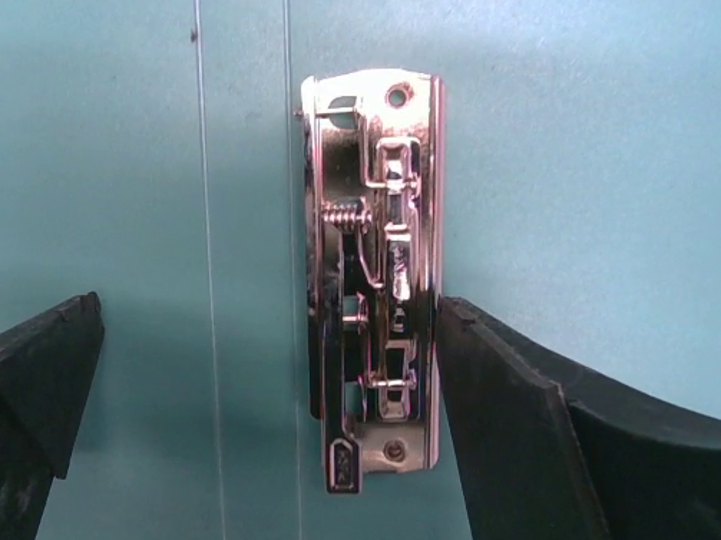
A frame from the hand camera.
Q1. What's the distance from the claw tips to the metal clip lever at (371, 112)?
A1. 5.3 centimetres

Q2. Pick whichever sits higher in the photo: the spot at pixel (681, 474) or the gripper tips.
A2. the gripper tips

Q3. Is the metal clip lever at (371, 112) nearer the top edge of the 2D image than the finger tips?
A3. yes

